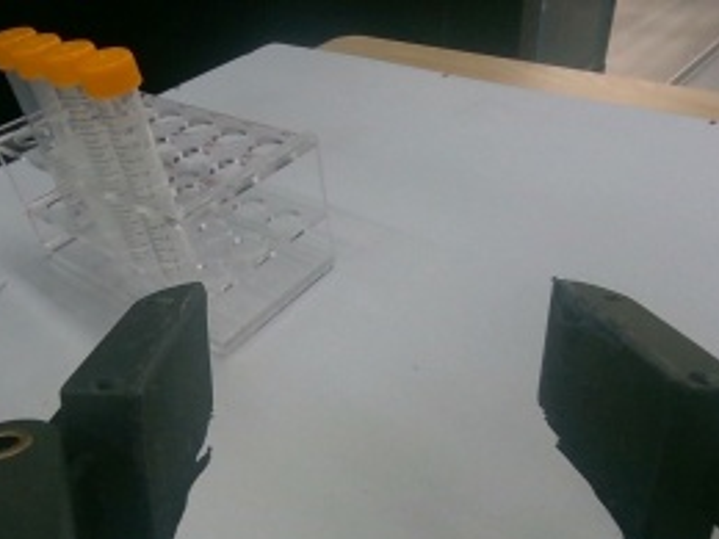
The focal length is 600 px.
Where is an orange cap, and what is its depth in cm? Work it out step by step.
Pixel: (109, 73)
Endpoints: (84, 83), (133, 63)
Apparent span = √((133 - 84)² + (83 - 63)²) = 53 px
True span ≈ 1.9 cm
Distance from the camera = focal length · true span / apparent span = 600 · 1.9 / 53 = 21.5 cm
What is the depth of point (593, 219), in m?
0.32
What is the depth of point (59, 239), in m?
0.36
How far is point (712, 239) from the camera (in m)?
0.30
